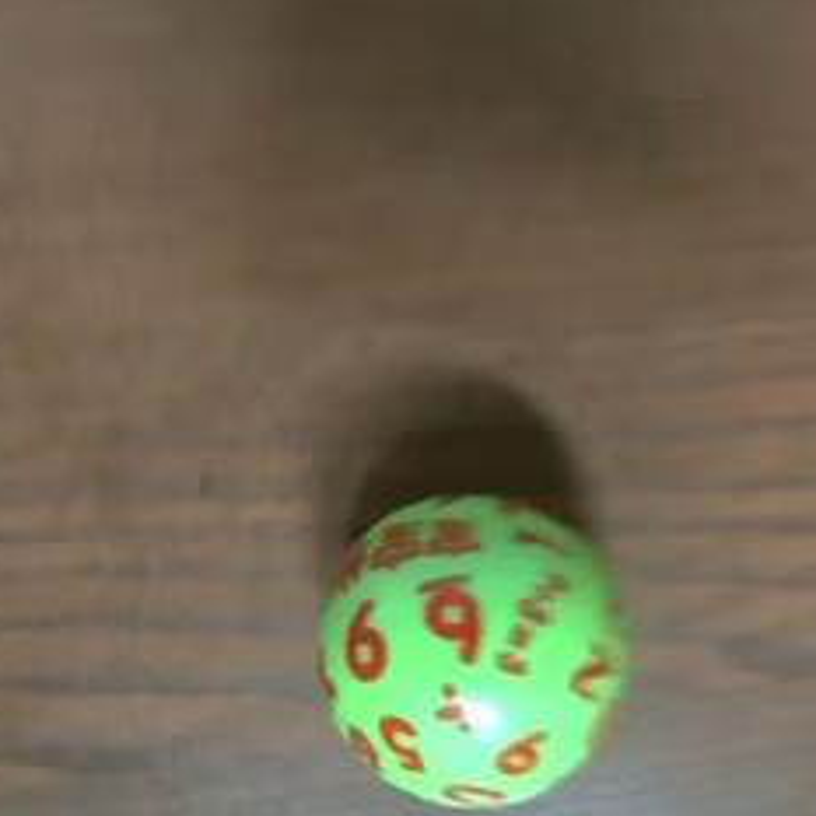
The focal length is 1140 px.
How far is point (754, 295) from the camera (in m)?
0.282
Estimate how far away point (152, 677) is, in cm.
28.4
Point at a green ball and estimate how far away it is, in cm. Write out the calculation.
Location: (474, 635)
Edges: (337, 584), (606, 719)
Apparent span = sqrt((606 - 337)^2 + (719 - 584)^2) = 301 px
Physical span ≈ 6.1 cm
Depth = focal length * physical span / apparent span = 1140 * 6.1 / 301 = 23.1 cm
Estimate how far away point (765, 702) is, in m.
0.282
